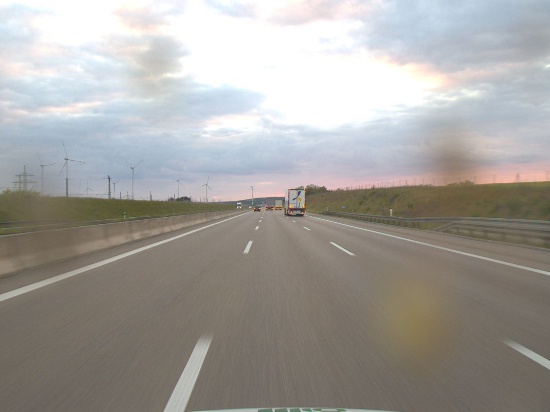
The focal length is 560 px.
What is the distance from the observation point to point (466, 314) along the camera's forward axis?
26.1 ft

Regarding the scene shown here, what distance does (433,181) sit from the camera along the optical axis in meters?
69.8

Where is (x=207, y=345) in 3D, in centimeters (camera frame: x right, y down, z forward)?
(-74, 146, 609)

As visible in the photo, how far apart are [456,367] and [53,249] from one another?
11.8 meters

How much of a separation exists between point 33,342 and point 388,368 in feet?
12.6

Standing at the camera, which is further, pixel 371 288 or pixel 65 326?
pixel 371 288

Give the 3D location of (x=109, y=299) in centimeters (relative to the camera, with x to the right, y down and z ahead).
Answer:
(-269, 145, 903)

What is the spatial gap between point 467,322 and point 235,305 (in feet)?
10.9

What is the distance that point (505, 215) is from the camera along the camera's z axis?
32.5 m

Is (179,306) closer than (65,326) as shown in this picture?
No

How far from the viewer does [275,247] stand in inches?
812

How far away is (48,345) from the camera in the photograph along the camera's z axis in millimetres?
5993

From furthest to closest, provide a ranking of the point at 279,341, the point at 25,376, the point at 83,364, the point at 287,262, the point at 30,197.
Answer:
1. the point at 30,197
2. the point at 287,262
3. the point at 279,341
4. the point at 83,364
5. the point at 25,376

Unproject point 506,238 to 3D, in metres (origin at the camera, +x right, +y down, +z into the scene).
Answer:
(10.06, 1.36, 24.14)

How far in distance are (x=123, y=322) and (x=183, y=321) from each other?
0.77m

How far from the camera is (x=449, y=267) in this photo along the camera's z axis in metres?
14.0

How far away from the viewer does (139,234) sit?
23879 mm

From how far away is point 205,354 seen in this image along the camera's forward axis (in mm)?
5705

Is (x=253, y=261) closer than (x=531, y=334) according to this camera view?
No

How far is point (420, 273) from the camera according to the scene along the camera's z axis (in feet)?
42.3

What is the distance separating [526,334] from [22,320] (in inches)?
252

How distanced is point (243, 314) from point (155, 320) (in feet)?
4.01

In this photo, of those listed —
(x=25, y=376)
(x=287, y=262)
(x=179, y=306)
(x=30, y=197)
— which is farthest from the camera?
(x=30, y=197)
